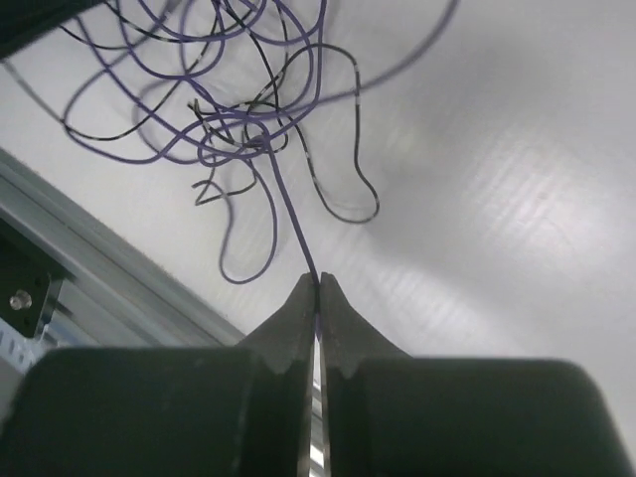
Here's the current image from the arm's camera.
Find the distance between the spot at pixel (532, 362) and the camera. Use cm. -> Roughly 3.4 cm.
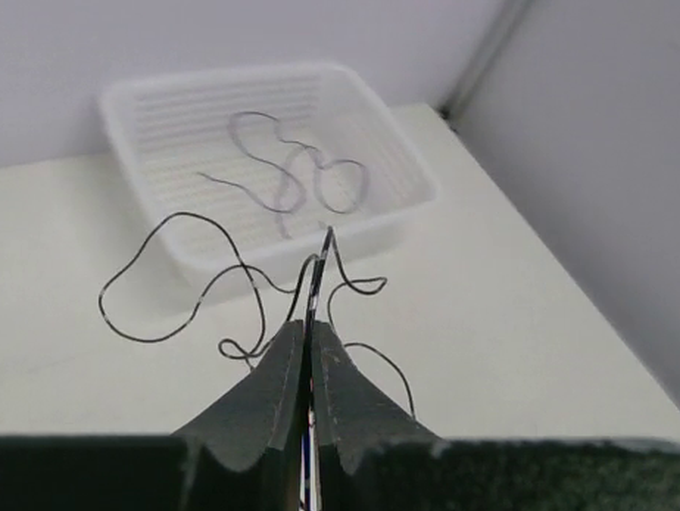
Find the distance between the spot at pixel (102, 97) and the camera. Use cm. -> Roughly 61.9 cm.
